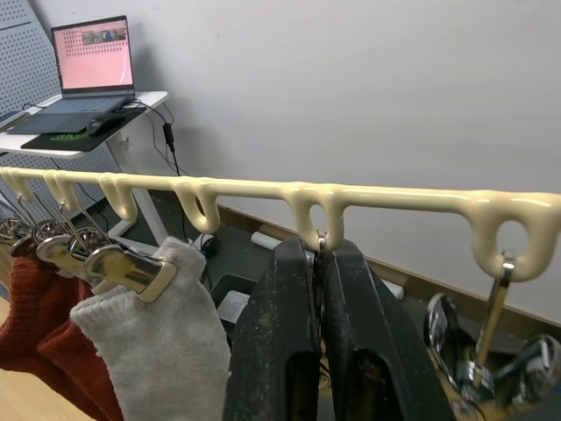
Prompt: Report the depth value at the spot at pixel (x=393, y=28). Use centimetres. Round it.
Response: The depth is 70 cm.

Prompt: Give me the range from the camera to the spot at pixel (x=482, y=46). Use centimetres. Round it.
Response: 64 cm, roughly.

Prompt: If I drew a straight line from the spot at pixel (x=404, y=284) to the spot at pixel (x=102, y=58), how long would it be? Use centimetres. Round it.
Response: Somewhere around 118 cm.

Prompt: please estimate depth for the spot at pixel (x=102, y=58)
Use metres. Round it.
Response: About 1.08 m.

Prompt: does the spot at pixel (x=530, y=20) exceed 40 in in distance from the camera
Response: No

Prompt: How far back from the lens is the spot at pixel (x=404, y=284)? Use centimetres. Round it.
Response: The camera is 106 cm from the spot at pixel (x=404, y=284).

